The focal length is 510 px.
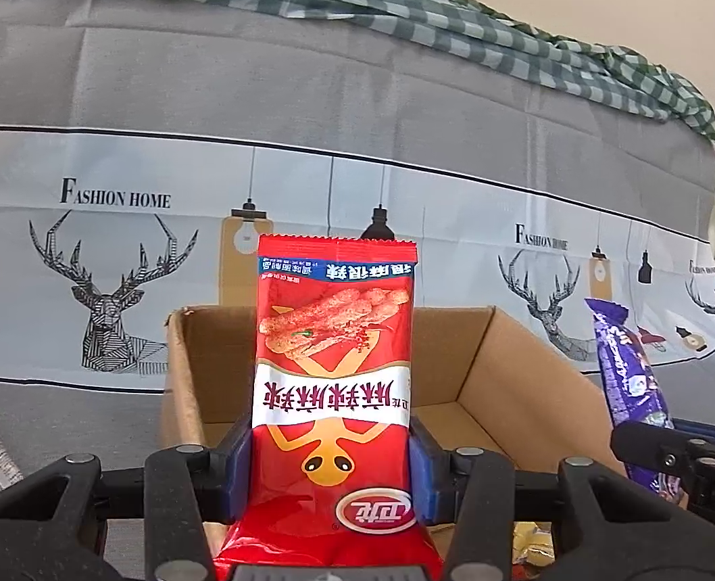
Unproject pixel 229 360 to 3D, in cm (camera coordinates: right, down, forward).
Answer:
(-9.1, 4.9, 34.6)

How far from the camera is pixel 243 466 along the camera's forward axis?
0.383ft

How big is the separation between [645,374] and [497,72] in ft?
2.002

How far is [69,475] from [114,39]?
0.549m

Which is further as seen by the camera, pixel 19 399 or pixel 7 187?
pixel 7 187

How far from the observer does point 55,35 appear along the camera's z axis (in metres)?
0.434

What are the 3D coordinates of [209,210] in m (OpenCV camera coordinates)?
(-0.166, -0.091, 0.545)

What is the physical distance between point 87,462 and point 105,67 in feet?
1.746

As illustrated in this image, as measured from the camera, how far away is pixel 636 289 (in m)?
0.876

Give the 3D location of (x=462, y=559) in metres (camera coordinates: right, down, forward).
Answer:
(0.016, 0.038, 0.064)

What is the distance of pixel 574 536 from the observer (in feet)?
0.237

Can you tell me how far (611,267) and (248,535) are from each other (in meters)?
0.884

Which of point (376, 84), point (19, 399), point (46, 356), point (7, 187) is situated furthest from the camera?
point (376, 84)

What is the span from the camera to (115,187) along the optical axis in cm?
50.0

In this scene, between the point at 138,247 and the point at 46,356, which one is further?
the point at 138,247

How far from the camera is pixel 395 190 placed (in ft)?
2.098

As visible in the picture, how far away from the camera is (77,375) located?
39.8cm

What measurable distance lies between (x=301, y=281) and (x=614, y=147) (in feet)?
2.822

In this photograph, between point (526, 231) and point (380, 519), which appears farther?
point (526, 231)

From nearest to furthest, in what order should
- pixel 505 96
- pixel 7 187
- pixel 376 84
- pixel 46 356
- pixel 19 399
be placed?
pixel 19 399 < pixel 46 356 < pixel 7 187 < pixel 376 84 < pixel 505 96

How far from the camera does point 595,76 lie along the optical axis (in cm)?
77.6

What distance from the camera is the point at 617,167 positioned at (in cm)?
83.2

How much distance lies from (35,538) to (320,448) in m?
0.083
